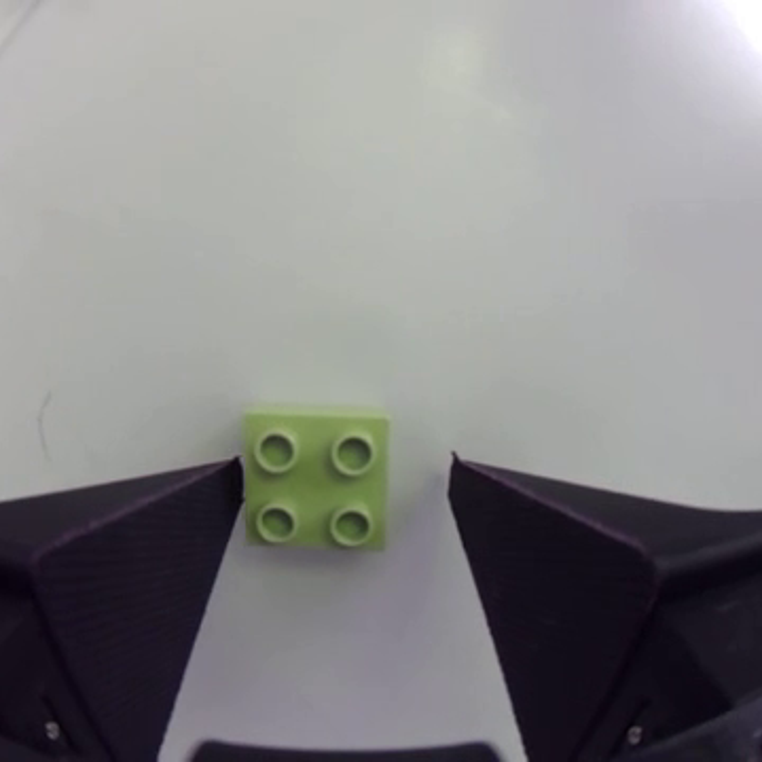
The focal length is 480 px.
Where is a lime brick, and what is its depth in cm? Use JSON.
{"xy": [318, 485], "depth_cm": 10.3}
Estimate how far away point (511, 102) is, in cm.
12.1
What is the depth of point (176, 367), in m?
0.120
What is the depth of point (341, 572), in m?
0.119
